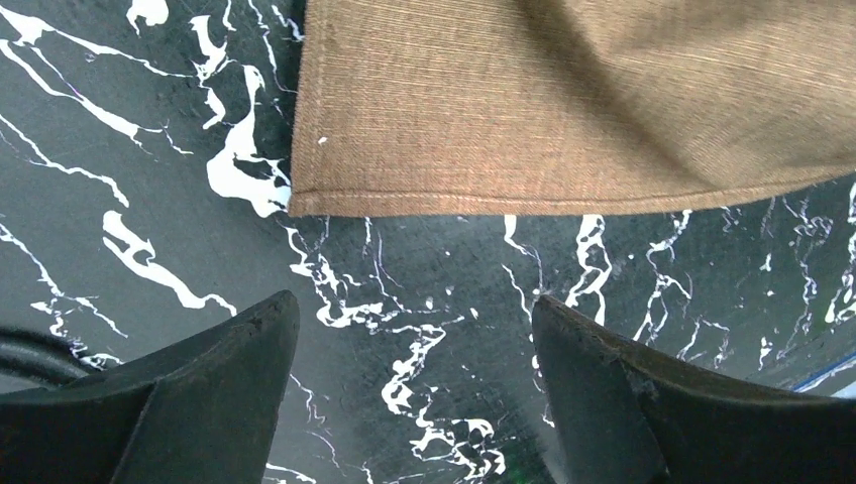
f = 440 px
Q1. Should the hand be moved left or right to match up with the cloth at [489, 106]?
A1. For the cloth at [489, 106], it's right.

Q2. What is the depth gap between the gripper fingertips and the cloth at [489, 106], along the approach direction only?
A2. That'd be 3.0 inches.

